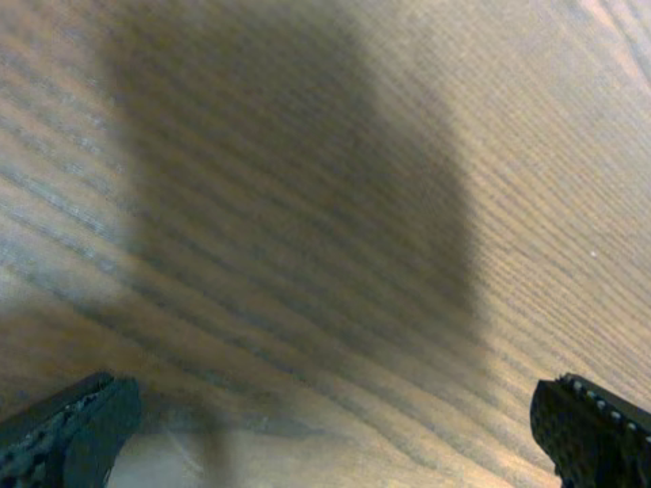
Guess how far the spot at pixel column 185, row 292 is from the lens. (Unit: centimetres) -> 10.7
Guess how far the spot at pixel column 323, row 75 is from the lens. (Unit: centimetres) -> 12.4
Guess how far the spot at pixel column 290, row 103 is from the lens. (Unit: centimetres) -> 12.0
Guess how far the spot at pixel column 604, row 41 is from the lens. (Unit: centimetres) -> 18.0
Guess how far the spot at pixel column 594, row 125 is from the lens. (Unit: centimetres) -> 17.5
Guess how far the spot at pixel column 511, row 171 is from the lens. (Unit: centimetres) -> 15.4
